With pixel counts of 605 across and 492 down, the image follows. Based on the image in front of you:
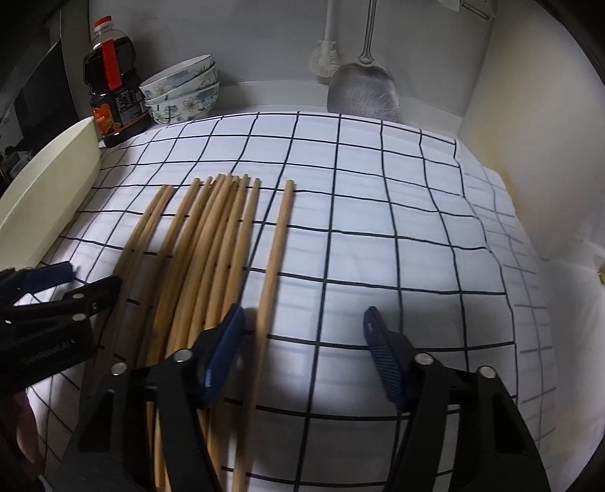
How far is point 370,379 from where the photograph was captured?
0.107 m

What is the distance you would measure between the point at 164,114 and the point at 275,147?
0.181 metres

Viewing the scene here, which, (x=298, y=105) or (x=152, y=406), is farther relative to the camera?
(x=298, y=105)

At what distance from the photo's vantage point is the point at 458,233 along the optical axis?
16.1cm

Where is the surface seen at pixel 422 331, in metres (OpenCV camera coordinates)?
(0.070, 0.043, 0.121)

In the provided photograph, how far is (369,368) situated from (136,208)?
22.7 centimetres

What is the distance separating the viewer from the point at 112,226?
16.2 cm

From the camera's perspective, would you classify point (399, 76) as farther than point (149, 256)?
Yes

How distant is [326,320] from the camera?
0.413 feet

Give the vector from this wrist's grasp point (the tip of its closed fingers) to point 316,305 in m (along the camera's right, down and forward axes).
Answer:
(0.006, -0.010, 0.001)

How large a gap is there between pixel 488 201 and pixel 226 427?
0.303 meters

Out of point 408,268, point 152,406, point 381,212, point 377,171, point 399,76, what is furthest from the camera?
point 399,76

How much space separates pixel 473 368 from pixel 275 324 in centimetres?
12.6

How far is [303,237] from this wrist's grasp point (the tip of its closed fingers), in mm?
58

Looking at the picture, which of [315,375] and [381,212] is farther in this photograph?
[381,212]

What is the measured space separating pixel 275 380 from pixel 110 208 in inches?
8.96

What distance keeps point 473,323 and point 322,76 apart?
358 mm

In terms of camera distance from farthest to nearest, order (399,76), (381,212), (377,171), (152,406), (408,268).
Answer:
1. (399,76)
2. (377,171)
3. (381,212)
4. (408,268)
5. (152,406)

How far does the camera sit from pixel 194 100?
233 millimetres

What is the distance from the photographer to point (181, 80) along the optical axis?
19.9 centimetres

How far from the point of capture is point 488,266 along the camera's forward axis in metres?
0.140

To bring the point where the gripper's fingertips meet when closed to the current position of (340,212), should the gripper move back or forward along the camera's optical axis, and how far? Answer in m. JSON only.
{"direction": "forward", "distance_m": 0.043}

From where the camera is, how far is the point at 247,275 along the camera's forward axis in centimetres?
14.0

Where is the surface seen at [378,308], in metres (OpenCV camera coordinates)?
(0.044, 0.029, 0.130)

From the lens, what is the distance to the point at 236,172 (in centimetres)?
20.0

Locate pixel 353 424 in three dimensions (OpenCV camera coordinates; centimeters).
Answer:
(2.5, 8.3, 9.3)

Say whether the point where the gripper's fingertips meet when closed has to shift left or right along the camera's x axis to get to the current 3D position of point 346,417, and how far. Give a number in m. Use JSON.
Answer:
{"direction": "right", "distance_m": 0.020}
